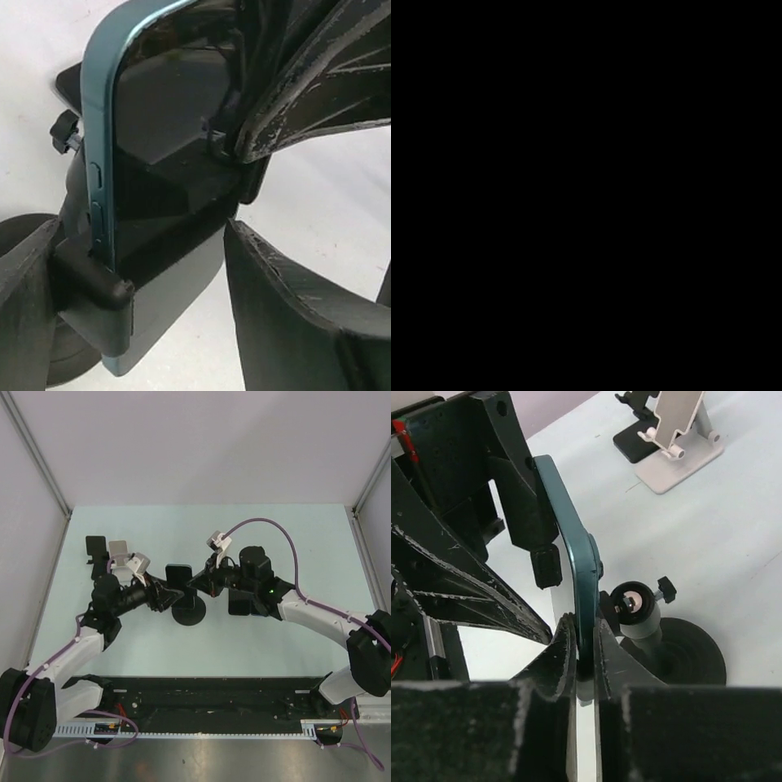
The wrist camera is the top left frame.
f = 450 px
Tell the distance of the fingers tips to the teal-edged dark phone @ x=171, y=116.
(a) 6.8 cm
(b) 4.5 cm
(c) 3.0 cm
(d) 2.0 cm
b
